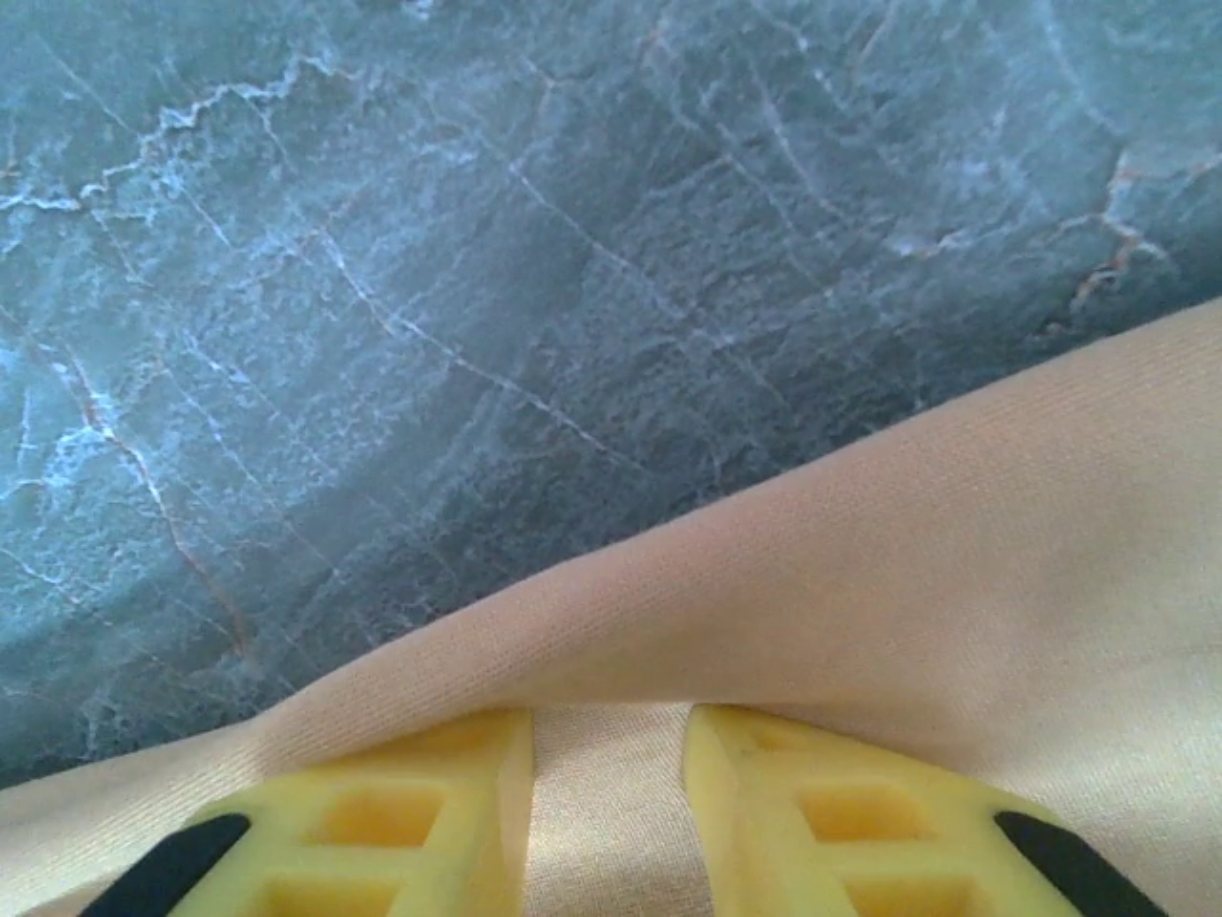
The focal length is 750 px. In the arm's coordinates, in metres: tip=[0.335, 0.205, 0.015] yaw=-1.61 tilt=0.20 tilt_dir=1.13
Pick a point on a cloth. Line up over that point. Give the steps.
Cloth: at (978, 593)
Going straight down, the gripper lands at: (621, 733)
Gap right in the picture ≈ 0.036 m
Gap up in the picture ≈ 0.027 m
Picture right, in the arm's axes = (cos(yaw), sin(yaw)) = (cos(-1.61), sin(-1.61)) = (-0.039, -0.999)
Picture up, in the arm's axes = (-sin(yaw), cos(yaw)) = (0.999, -0.039)
Move = gap right * picture right + gap up * picture up = 0.036 * (-0.039, -0.999) + 0.027 * (0.999, -0.039) = (0.026, -0.037) m
Target = tip + move = (0.335, 0.205) + (0.026, -0.037) = (0.361, 0.168) m
Length of the move = sqrt(0.026^2 + (-0.037)^2) = 0.045 m
Lined up to begin with (within 0.02 m)? 0.045 >= 0.02, so no
